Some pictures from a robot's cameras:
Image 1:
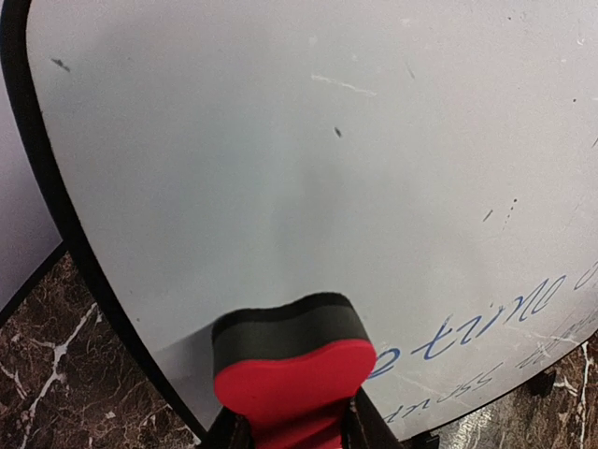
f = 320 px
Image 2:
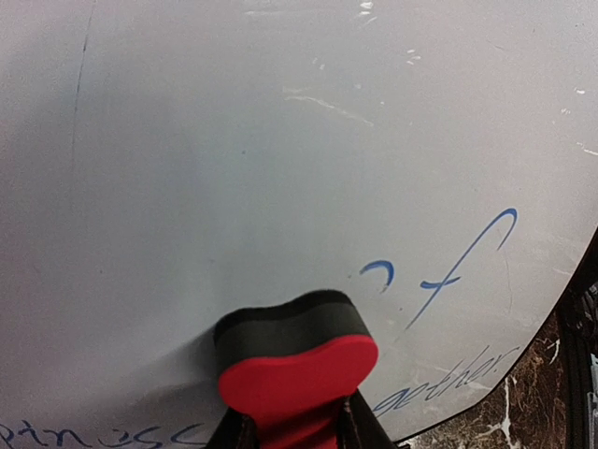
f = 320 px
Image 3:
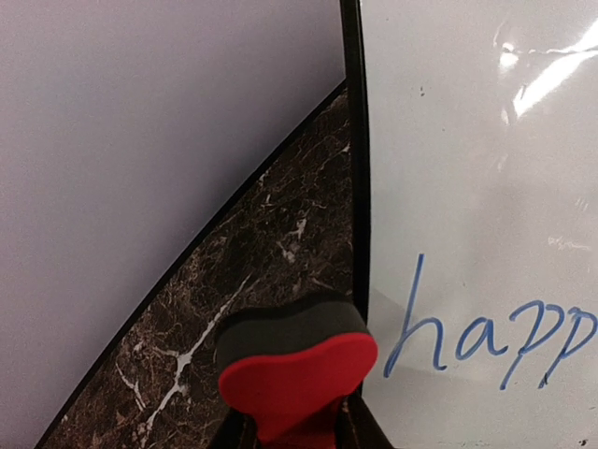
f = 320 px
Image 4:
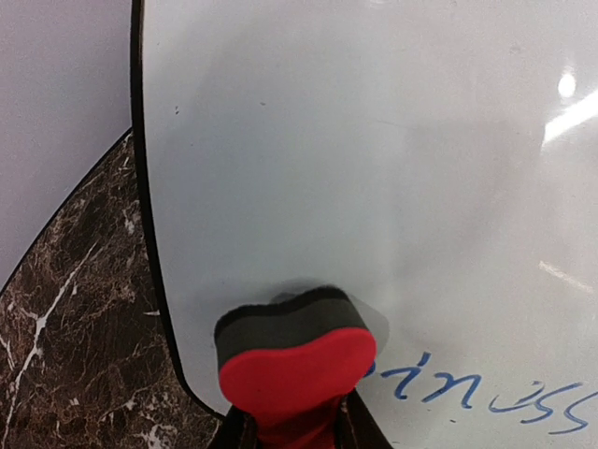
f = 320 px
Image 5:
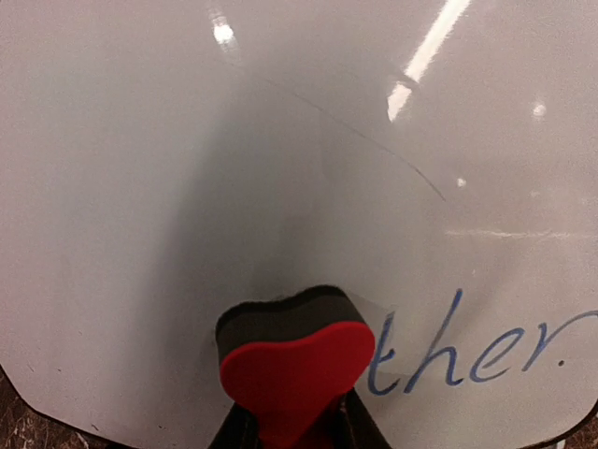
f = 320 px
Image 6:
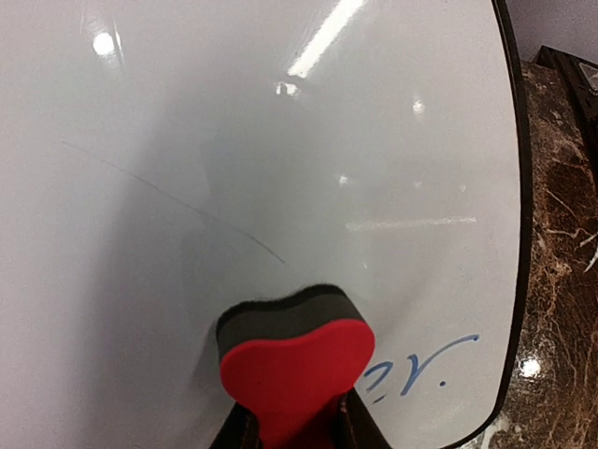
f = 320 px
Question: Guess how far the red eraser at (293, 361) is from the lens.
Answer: 6.9 centimeters

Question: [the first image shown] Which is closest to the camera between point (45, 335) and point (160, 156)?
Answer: point (160, 156)

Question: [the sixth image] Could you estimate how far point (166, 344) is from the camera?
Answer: 8.9 centimeters

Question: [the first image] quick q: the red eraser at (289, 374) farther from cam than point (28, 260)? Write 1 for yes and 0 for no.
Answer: 0

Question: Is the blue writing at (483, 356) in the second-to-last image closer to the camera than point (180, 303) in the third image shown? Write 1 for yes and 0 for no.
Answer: 1

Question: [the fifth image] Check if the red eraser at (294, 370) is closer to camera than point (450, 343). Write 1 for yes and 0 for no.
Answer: 1

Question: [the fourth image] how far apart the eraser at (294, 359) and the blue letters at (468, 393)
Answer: 6.5 centimeters

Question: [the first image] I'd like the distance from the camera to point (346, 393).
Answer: 7.7 centimeters

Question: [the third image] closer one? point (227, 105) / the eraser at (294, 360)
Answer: the eraser at (294, 360)

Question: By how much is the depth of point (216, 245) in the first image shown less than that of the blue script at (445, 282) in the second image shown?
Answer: 3.3 centimeters

